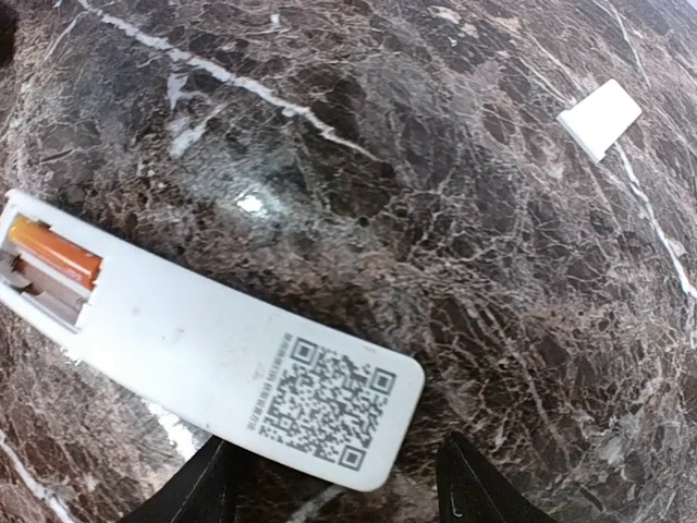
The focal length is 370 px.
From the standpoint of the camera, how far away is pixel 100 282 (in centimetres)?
8.9

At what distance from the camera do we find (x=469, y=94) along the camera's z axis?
13.5cm

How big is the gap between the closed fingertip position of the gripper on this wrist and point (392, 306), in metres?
0.045

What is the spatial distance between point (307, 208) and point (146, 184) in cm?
5.9

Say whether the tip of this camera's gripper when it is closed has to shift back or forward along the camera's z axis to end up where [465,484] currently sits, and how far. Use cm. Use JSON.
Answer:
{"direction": "back", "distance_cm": 2.1}

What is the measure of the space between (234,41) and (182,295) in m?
0.116

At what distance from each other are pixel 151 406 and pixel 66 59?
175mm

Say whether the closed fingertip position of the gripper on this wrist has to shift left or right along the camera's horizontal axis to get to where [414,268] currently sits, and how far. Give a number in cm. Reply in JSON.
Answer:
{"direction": "right", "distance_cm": 2.3}

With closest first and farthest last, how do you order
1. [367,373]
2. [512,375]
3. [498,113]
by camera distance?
[367,373] < [512,375] < [498,113]

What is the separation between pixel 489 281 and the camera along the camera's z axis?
0.373ft

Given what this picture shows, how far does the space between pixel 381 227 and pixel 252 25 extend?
11.2cm

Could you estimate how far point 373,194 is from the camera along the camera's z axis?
4.74 inches

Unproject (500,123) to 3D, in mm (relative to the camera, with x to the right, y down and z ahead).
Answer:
(64, -55, 132)

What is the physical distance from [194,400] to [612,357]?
0.137m

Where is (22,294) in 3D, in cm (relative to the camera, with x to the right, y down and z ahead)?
(-9.8, 1.0, 8.7)

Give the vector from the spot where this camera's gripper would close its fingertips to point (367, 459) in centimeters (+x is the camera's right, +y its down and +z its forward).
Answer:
(0.6, -0.7, -1.7)

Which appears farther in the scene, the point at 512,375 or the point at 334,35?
the point at 334,35

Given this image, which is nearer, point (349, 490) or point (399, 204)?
point (349, 490)

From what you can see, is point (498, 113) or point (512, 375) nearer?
point (512, 375)

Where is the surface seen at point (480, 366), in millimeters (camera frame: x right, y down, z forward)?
(44, 32, 106)

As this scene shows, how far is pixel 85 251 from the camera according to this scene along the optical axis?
9.1 cm

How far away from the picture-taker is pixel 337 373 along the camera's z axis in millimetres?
83

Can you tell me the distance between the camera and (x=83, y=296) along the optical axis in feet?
0.292

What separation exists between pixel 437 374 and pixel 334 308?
0.119ft

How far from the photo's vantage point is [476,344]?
10.8 centimetres

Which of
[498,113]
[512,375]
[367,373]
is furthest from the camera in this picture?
[498,113]

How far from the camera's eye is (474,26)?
149 mm
